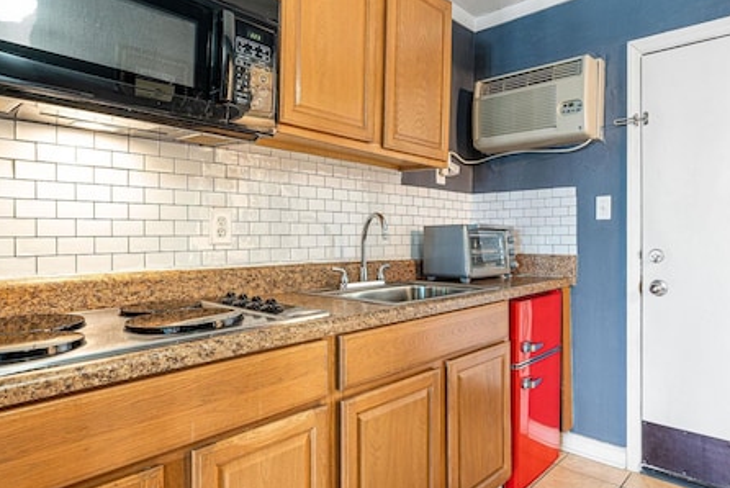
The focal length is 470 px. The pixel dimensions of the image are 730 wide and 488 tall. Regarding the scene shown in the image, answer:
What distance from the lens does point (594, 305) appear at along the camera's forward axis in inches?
89.8

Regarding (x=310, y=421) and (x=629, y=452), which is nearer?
(x=310, y=421)

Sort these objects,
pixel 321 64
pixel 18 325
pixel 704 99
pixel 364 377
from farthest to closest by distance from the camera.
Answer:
pixel 704 99 → pixel 321 64 → pixel 364 377 → pixel 18 325

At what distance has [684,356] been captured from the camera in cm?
197

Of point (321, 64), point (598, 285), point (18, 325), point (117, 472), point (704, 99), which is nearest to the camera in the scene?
point (117, 472)

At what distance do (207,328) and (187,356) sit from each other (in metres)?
0.11

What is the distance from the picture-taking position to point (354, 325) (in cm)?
130

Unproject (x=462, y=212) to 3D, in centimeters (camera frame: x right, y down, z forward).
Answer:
(61, -20, 280)

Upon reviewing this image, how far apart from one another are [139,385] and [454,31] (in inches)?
98.0

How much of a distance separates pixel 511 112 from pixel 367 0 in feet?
3.54

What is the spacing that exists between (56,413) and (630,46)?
8.34 ft

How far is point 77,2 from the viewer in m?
1.08

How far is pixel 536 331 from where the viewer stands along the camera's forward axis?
2067 mm

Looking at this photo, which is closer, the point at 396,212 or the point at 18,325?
the point at 18,325

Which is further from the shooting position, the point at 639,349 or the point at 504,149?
the point at 504,149

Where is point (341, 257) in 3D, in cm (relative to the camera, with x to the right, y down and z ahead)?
(-9, 6, 211)

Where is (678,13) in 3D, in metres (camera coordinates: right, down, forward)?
(1.45, -1.07, 1.98)

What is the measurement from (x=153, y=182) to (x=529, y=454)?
1877 millimetres

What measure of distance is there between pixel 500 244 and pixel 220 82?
5.26 ft

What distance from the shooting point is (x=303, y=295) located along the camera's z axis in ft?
5.91

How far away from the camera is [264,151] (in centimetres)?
184

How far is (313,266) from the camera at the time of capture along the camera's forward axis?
197cm

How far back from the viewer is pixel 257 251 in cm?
182
